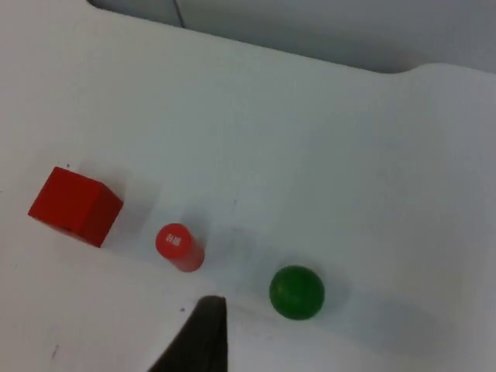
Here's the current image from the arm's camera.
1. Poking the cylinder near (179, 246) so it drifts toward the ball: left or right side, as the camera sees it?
Left.
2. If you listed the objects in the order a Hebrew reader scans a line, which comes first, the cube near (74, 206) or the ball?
The ball.
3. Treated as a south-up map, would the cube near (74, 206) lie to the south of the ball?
Yes.
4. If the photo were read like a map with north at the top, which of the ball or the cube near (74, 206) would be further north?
The cube.
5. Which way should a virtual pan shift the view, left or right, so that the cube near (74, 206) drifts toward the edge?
Right.
